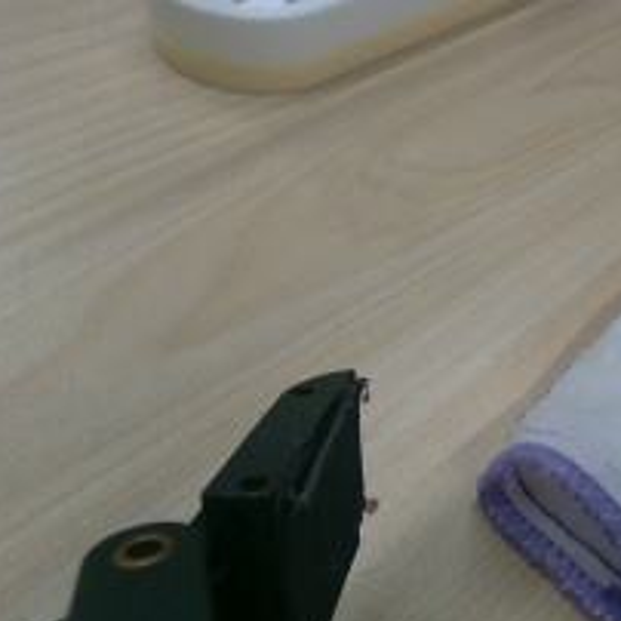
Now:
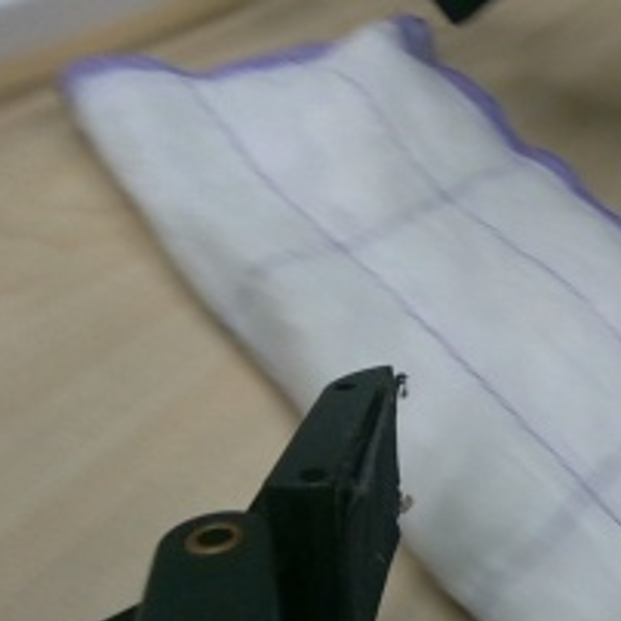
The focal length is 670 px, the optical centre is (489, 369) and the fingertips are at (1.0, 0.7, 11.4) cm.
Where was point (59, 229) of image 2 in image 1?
[410, 183]
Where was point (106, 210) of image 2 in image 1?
[452, 170]
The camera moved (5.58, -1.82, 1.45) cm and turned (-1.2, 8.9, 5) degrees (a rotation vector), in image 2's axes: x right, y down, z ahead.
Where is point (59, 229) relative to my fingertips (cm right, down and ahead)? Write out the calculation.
In image 1: (410, 183)
Lens distortion: small
Without the rotation = (410, 183) rotated by (1.2, -8.9, -5) degrees = (283, 174)
Parallax in x = 283 − 59 = 224 px
Pixels from centre = 283 − 489 = -206 px
Depth = (focal length × move right − pixels from centre × move ahead) ÷ parallax = (670 × 5.58 − (-206) × 1.45) ÷ 224 = (3738.6 − (-298.7)) ÷ 224 = 4037.3 ÷ 224 = 18.0 cm
Right of the camera ≈ -11.7 cm
Down from the camera ≈ -3.8 cm
Offset = (right, down, depth) − fingertips = (-11.7, -3.8, 18.0) − (1.0, 0.7, 11.4) = (-12.7, -4.5, 6.6) cm
Between the fingers? no
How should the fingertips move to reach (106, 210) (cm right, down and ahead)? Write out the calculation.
In image 1: (452, 170)
Lens distortion: small
Without the rotation = (452, 170) rotated by (1.2, -8.9, -5) degrees = (327, 159)
Parallax in x = 327 − 106 = 221 px
Pixels from centre = 327 − 489 = -162 px
Depth = (focal length × move right − pixels from centre × move ahead) ÷ parallax = (670 × 5.58 − (-162) × 1.45) ÷ 221 = (3738.6 − (-234.9)) ÷ 221 = 3973.5 ÷ 221 = 18.0 cm
Right of the camera = (x − centre x) × depth ÷ focal length = (106 − 489) × 18.0 ÷ 670 = -10.3 cm
Down from the camera = (y − centre y) × depth ÷ focal length = (210 − 369) × 18.0 ÷ 670 = -4.3 cm
Offset = (right, down, depth) − fingertips = (-10.3, -4.3, 18.0) − (1.0, 0.7, 11.4) = (-11.3, -5.0, 6.6) cm
Between the fingers? no
